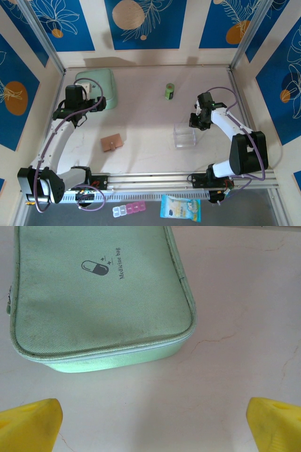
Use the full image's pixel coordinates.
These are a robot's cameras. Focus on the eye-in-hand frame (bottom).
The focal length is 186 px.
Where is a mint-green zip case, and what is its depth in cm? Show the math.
Pixel: (94, 292)
Edge pixels: (8, 299), (193, 299)
Apparent span = 193 − 8 = 185 px
Physical span ≈ 23.2 cm
Depth = focal length × physical span ÷ apparent span = 186 × 23.2 ÷ 185 = 23.3 cm
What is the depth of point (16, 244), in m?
0.248
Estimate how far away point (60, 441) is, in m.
0.252
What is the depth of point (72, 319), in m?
0.218
